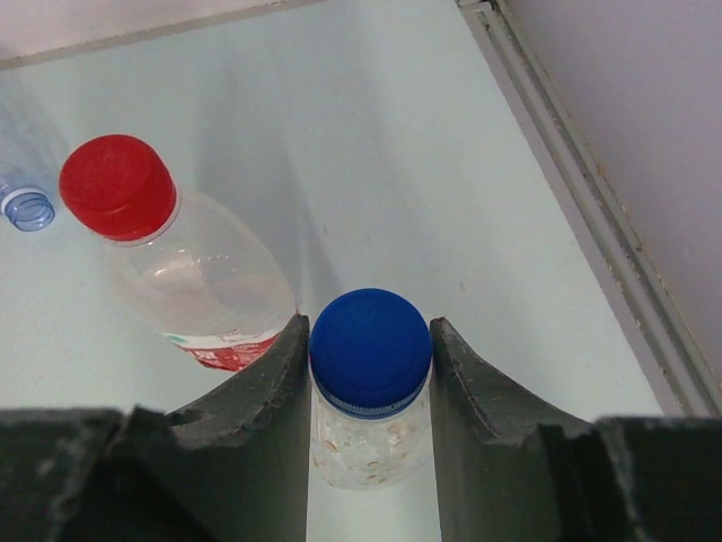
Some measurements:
Question: Along the viewing direction, how far away is the red cap at (120,188)? Measure in centimeters.
Answer: 14.8

Question: Along the viewing direction, how far away is point (428,58)? Measure in centimeters.
Answer: 46.2

Question: Along the viewing direction, how far away is point (690,99)? Measure in centimeters.
Answer: 33.6

Question: Along the viewing direction, how far away is point (669,166)? Measure in centimeters.
Answer: 37.1

